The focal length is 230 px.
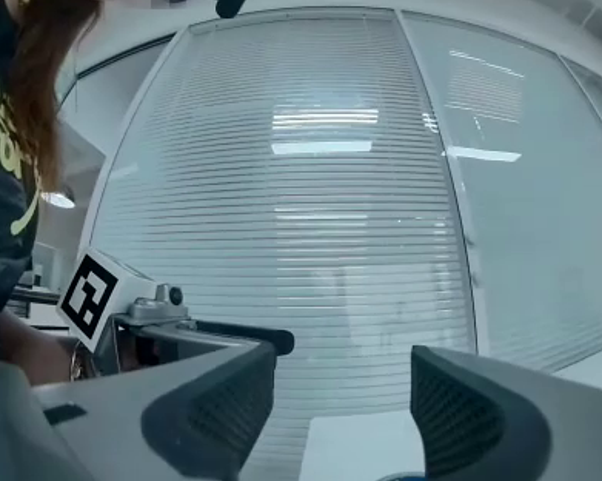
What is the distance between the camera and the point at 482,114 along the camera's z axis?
593 mm

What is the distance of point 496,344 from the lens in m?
0.41

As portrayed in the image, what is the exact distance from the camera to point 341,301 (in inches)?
19.70

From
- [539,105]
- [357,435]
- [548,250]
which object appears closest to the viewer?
[357,435]

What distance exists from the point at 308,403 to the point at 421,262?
40.8 centimetres

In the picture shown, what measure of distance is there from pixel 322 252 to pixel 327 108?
1.510ft

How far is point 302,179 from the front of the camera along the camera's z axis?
599 millimetres

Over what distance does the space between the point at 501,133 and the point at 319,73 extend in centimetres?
67.8

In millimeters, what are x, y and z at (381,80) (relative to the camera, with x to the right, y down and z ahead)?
(265, -566, 686)

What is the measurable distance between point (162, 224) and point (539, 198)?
1.12 metres

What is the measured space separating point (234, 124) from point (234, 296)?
519mm

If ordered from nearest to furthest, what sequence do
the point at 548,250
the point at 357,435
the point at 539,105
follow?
the point at 357,435 < the point at 548,250 < the point at 539,105

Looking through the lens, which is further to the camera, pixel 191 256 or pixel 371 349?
pixel 191 256

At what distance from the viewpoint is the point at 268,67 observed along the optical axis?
30.08 inches

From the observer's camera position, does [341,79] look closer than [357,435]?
No

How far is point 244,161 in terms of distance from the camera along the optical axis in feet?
2.09

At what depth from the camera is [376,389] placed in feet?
1.43

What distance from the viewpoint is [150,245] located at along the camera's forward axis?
592 mm

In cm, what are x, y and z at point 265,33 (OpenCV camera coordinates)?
(-19.8, -94.1, 85.9)

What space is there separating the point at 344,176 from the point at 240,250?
1.055ft

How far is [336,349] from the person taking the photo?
472mm

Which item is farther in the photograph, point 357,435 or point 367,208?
point 367,208

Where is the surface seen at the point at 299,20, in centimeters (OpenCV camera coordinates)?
(-5.0, -106.0, 87.8)
